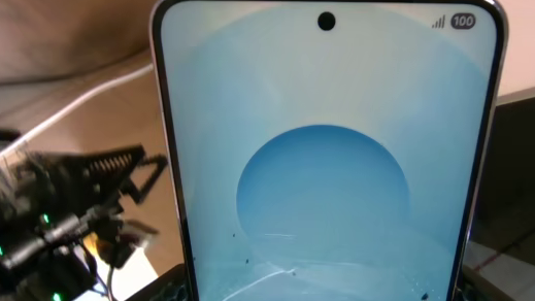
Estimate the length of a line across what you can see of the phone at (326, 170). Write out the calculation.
Real span: about 7.2 cm
Opposite edges: (172, 170), (479, 170)
Apparent span = 479 - 172 = 307 px
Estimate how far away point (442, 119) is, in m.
0.074
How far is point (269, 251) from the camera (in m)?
0.086
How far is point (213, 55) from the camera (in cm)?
7.0
